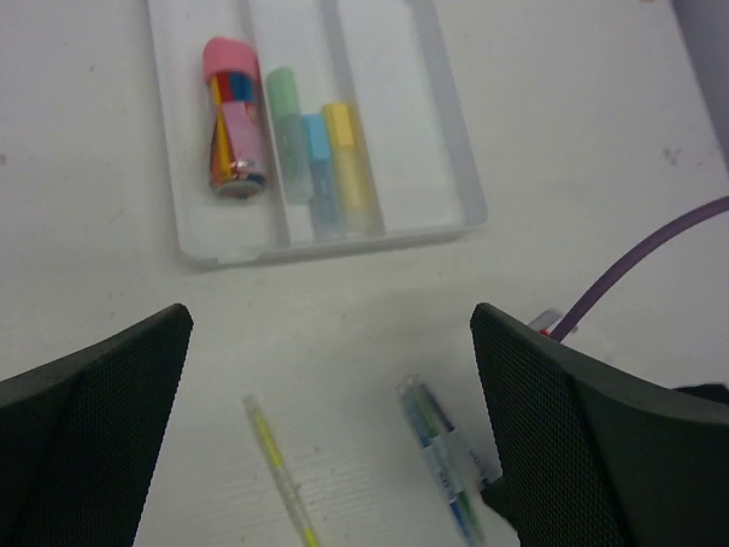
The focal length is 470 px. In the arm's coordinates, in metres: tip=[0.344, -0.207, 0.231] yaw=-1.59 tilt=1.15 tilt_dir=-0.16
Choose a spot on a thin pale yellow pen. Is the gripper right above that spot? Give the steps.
Thin pale yellow pen: at (288, 492)
Going straight down, the gripper lands at: (245, 375)
Offset right in the picture ~ 0.037 m
Offset up in the picture ~ -0.082 m
Picture right, in the arm's axes = (cos(yaw), sin(yaw)) = (cos(-1.59), sin(-1.59)) = (-0.019, -1.000)
Picture up, in the arm's axes = (-sin(yaw), cos(yaw)) = (1.000, -0.019)
Move = offset right * picture right + offset up * picture up = 0.037 * (-0.019, -1.000) + (-0.082) * (1.000, -0.019) = (-0.083, -0.035) m
Target = tip + move = (0.344, -0.207) + (-0.083, -0.035) = (0.261, -0.242) m
Length of the move = sqrt((-0.083)**2 + (-0.035)**2) = 0.090 m
Lined up (within 0.02 m)? 0.090 >= 0.02, so no
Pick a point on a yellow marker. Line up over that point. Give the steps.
Yellow marker: at (352, 180)
Going straight down, the gripper lands at: (245, 375)
Offset right in the picture ~ 0.077 m
Offset up in the picture ~ 0.164 m
Picture right, in the arm's axes = (cos(yaw), sin(yaw)) = (cos(-1.59), sin(-1.59)) = (-0.019, -1.000)
Picture up, in the arm's axes = (-sin(yaw), cos(yaw)) = (1.000, -0.019)
Move = offset right * picture right + offset up * picture up = 0.077 * (-0.019, -1.000) + 0.164 * (1.000, -0.019) = (0.163, -0.080) m
Target = tip + move = (0.344, -0.207) + (0.163, -0.080) = (0.507, -0.287) m
Length of the move = sqrt(0.163**2 + (-0.080)**2) = 0.182 m
Lined up to begin with (within 0.02 m)? 0.182 >= 0.02, so no
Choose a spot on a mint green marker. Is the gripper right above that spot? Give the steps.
Mint green marker: at (280, 82)
Going straight down, the gripper lands at: (245, 375)
Offset right in the picture ~ 0.010 m
Offset up in the picture ~ 0.239 m
Picture right, in the arm's axes = (cos(yaw), sin(yaw)) = (cos(-1.59), sin(-1.59)) = (-0.019, -1.000)
Picture up, in the arm's axes = (-sin(yaw), cos(yaw)) = (1.000, -0.019)
Move = offset right * picture right + offset up * picture up = 0.010 * (-0.019, -1.000) + 0.239 * (1.000, -0.019) = (0.239, -0.015) m
Target = tip + move = (0.344, -0.207) + (0.239, -0.015) = (0.583, -0.222) m
Length of the move = sqrt(0.239**2 + (-0.015)**2) = 0.239 m
Lined up (within 0.02 m)? 0.239 >= 0.02, so no
